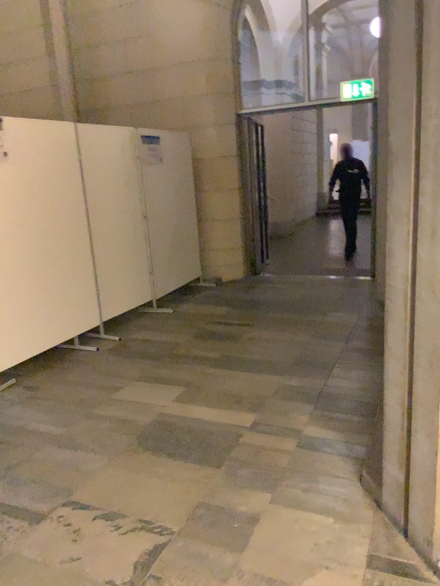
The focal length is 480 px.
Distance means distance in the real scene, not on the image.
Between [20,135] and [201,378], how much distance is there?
2.25 m

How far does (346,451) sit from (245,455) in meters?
0.52

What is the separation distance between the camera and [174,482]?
2.32m

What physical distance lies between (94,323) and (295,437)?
2.49 metres

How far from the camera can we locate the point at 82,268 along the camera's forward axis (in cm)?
433

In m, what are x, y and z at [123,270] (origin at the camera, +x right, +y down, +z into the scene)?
(-0.98, -0.17, 4.94)

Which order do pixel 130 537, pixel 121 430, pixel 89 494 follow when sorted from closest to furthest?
pixel 130 537, pixel 89 494, pixel 121 430

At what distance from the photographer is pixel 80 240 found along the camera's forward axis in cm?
428

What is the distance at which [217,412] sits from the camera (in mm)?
2982

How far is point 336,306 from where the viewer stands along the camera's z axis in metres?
4.89

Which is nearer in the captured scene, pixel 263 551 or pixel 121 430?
pixel 263 551

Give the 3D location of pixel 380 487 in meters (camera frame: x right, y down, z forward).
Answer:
(0.67, 0.84, 2.01)

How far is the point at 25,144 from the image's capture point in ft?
12.0

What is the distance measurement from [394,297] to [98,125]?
3.65 metres

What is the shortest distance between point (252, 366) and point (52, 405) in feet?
4.70

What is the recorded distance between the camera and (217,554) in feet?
6.13

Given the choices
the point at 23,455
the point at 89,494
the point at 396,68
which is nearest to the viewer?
the point at 396,68

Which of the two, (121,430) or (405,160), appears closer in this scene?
(405,160)

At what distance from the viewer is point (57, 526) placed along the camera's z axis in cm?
208

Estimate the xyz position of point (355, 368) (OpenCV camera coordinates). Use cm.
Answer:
(97, 59, 345)

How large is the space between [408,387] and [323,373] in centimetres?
166

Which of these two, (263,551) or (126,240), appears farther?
(126,240)

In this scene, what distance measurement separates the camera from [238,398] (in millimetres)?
3145
